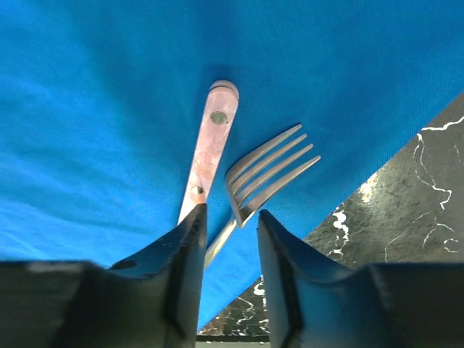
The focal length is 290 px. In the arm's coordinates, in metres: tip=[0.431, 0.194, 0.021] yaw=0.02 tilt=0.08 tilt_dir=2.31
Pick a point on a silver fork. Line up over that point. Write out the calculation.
Silver fork: pixel (239, 191)
Where the gripper would land: (232, 201)
Gap right in the image ≈ 0.004 m
Gap up in the image ≈ 0.019 m
Image right, in the arm's axes = (cos(yaw), sin(yaw)) = (cos(0.02), sin(0.02)) = (1.000, 0.020)
Image up, in the arm's axes = (-sin(yaw), cos(yaw)) = (-0.020, 1.000)
Move = gap right * image right + gap up * image up = 0.004 * (1.000, 0.020) + 0.019 * (-0.020, 1.000) = (0.004, 0.019) m
New position = tip + move = (0.431, 0.194) + (0.004, 0.019) = (0.435, 0.213) m
Distance to move = sqrt(0.004^2 + 0.019^2) = 0.019 m
Lined up already (within 0.02 m)? 0.019 < 0.02, so yes
